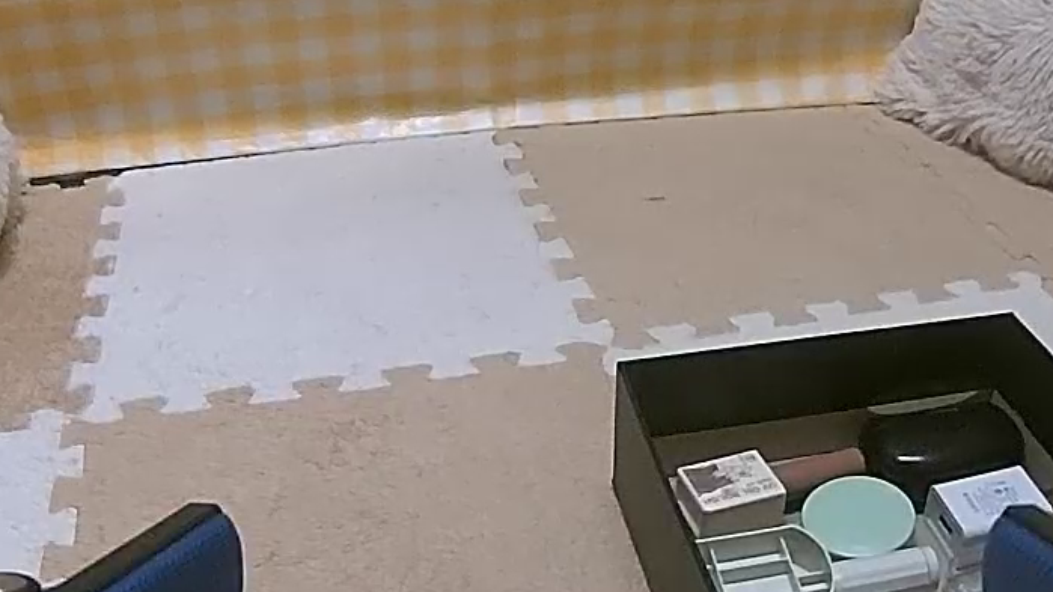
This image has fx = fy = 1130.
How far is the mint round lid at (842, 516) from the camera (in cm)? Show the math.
Actual size ≈ 5.1 cm
Edge pixels: (800, 516), (916, 516)
Size in pixels = 916 − 800 = 116 px
Depth = focal length × actual size / size in pixels = 1130 × 5.1 / 116 = 49.7 cm
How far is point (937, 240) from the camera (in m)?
0.713
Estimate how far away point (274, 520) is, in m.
0.476
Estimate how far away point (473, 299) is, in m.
0.640
